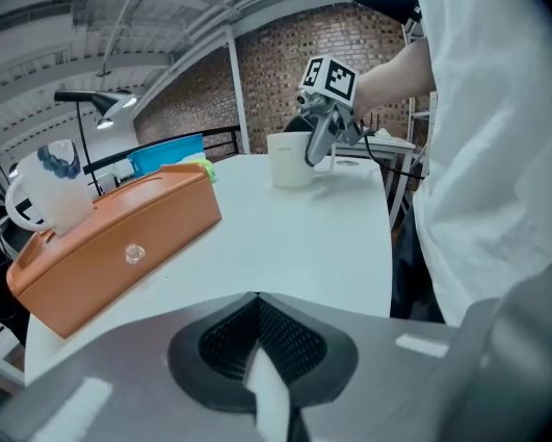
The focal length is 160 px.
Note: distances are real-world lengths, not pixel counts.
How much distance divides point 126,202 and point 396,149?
1436 mm

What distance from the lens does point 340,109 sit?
0.716 feet

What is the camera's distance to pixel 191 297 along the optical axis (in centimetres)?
11.6

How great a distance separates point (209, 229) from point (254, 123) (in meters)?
2.51

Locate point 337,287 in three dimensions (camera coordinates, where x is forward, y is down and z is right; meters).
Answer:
(0.121, 0.054, 0.051)

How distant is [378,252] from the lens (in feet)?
0.48

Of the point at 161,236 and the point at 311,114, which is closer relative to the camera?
the point at 161,236

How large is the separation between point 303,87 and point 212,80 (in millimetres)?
3063

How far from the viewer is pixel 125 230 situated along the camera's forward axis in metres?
0.11

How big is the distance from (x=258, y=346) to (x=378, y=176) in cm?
40.4

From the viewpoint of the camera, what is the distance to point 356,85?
0.681ft

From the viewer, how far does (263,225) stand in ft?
0.66

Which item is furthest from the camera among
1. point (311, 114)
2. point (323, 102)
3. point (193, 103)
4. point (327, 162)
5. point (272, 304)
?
point (193, 103)

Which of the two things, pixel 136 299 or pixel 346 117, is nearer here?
pixel 136 299

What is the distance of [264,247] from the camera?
6.60 inches

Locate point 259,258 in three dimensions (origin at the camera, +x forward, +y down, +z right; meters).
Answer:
(0.154, 0.038, -0.016)

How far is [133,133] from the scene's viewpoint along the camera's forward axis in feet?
12.19

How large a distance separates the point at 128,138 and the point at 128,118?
2.480 ft

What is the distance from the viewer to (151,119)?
10.825 feet

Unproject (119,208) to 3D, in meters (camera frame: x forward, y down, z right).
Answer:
(0.114, -0.012, -0.158)

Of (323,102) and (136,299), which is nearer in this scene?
(136,299)

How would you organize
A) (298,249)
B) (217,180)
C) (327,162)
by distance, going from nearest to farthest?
(298,249), (217,180), (327,162)

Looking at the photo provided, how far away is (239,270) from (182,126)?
4.13 m
